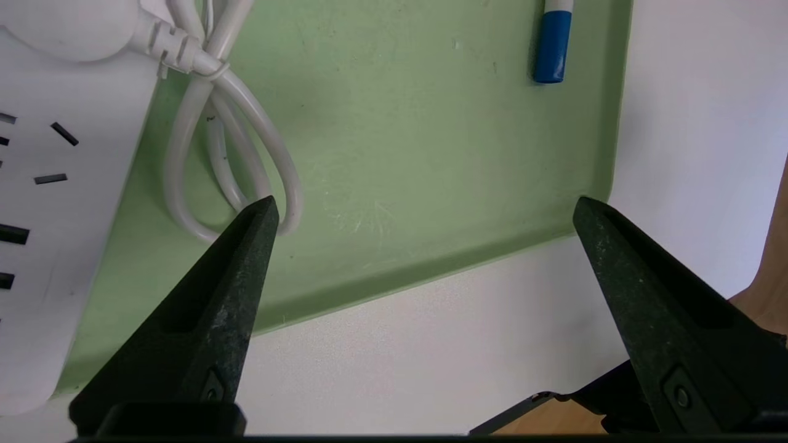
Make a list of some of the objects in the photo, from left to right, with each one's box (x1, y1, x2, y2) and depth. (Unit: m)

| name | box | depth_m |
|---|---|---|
| white power strip | [0, 28, 158, 415] | 0.115 |
| green tray | [58, 0, 631, 391] | 0.214 |
| blue and white marker | [534, 0, 574, 84] | 0.229 |

